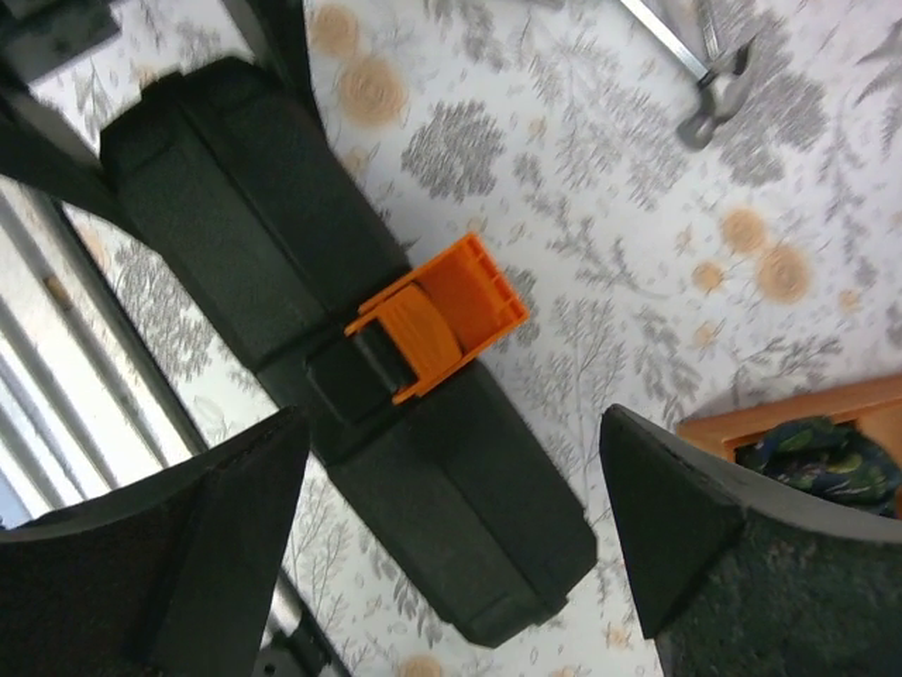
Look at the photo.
To place the tool case seen at 227,177 at the flipped-out orange latch, the robot would have to move it horizontally to the right in the image.
Vertical direction in the photo, the tool case seen at 227,177 to the flipped-out orange latch: down.
